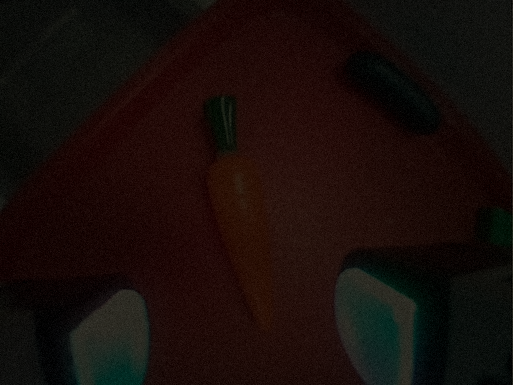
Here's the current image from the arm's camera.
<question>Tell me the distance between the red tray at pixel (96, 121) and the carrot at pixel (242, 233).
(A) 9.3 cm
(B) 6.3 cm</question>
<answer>A</answer>
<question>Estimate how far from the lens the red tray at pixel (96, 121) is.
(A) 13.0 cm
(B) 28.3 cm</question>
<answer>A</answer>
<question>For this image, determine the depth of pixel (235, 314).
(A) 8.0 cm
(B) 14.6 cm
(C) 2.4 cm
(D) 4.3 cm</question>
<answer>B</answer>
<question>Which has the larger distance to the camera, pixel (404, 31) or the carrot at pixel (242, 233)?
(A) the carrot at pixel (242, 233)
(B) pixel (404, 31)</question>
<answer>B</answer>
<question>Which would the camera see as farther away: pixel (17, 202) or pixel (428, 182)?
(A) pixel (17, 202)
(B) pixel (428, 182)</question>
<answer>B</answer>
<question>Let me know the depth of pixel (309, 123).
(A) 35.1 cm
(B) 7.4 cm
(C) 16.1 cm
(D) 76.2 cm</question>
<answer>C</answer>
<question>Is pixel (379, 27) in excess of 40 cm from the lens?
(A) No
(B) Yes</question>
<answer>A</answer>
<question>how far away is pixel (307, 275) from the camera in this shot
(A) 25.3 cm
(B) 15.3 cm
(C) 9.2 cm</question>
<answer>B</answer>
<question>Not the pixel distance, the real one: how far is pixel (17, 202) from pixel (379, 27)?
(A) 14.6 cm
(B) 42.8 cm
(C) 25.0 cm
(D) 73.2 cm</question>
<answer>C</answer>
